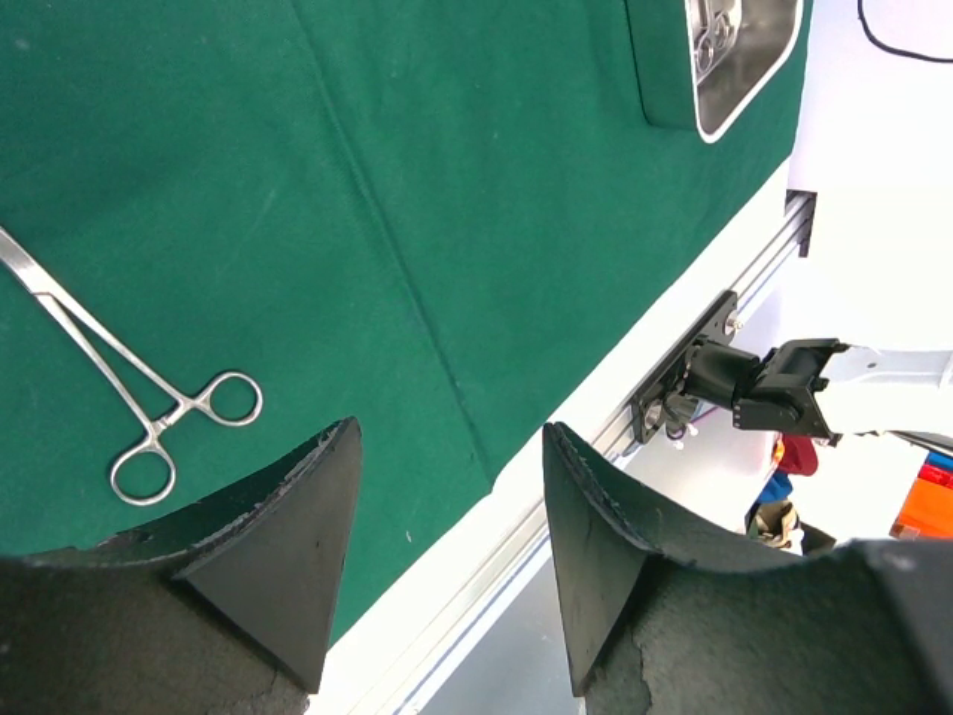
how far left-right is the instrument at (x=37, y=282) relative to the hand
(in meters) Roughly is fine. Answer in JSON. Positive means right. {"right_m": -0.14}
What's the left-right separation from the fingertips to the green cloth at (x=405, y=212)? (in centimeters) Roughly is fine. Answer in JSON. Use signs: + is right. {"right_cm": -3}
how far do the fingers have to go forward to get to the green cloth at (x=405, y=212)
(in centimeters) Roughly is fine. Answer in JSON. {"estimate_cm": 16}
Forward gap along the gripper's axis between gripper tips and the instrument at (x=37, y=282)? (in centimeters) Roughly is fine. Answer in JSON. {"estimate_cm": 6}
